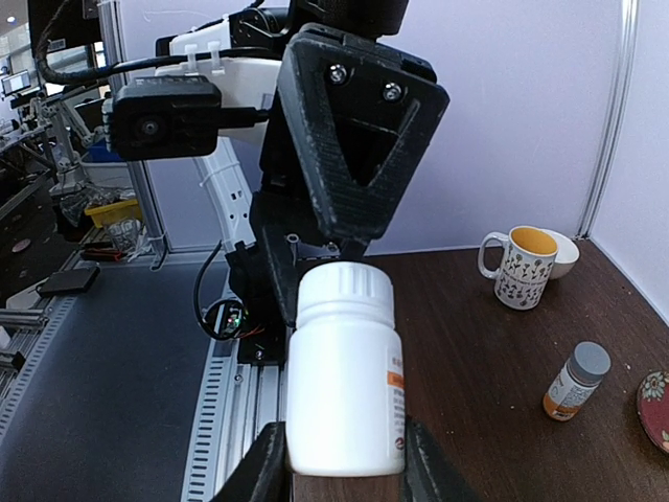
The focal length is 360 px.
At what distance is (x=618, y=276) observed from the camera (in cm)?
60.2

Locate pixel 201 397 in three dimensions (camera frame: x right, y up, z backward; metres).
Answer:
(-0.188, -0.202, -0.427)

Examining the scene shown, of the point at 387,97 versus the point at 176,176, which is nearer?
the point at 387,97

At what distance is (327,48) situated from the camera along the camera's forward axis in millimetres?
113

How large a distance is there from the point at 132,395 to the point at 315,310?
47.9cm

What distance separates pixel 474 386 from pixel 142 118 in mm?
474

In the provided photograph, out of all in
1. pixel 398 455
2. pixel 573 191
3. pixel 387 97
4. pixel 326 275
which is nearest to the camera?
pixel 398 455

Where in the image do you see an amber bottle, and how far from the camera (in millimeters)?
[574, 381], 331 millimeters

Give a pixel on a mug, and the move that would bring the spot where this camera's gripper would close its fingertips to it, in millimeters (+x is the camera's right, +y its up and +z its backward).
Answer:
[524, 267], offset (284, 26, -408)

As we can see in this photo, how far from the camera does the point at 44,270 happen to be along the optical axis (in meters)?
1.913

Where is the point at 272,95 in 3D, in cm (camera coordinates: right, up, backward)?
(-3.1, 7.1, -15.3)

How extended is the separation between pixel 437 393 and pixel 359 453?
1.344 feet

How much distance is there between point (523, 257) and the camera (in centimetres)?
49.4

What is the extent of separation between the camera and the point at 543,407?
0.392 metres

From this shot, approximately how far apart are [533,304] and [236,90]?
57.1 centimetres

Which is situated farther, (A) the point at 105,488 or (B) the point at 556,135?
(B) the point at 556,135

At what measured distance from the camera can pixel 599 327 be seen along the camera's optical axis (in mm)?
495

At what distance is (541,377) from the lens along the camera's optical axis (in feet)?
1.423

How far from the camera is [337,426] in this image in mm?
74
